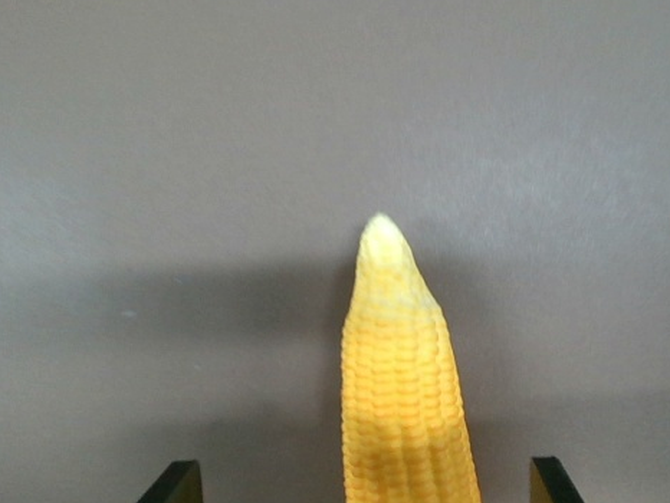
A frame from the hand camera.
Quick one: lateral offset from the jaws to the corn at x=409, y=451? In cm, please. Digits only. Use signs: + is right. 1.2
How much reach is still needed along the approach axis to get level with the corn at x=409, y=451? In cm, please. Digits only. 1.2
